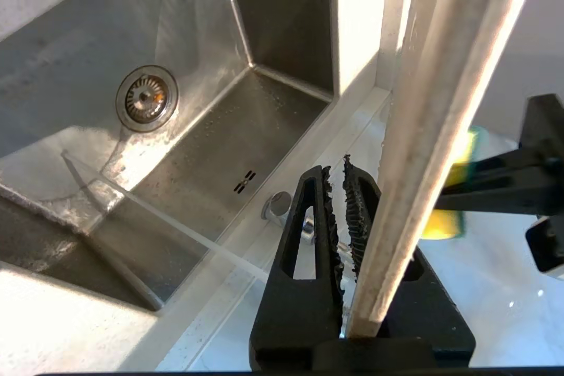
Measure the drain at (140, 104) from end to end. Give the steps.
Physical size ≈ 11.5 cm
Opposite edges: (123, 122), (170, 75)
Size in the image = √((170 - 123)² + (122 - 75)²) = 66 px
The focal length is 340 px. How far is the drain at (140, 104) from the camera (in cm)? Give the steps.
Distance from the camera = focal length × physical size / size in the image = 340 × 11.5 / 66 = 59.2 cm
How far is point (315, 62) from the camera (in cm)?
63.4
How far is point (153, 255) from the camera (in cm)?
55.6
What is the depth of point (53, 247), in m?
0.49
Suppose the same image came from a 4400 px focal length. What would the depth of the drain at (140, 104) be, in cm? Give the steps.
Distance from the camera = focal length × physical size / size in the image = 4400 × 11.5 / 66 = 766.7 cm
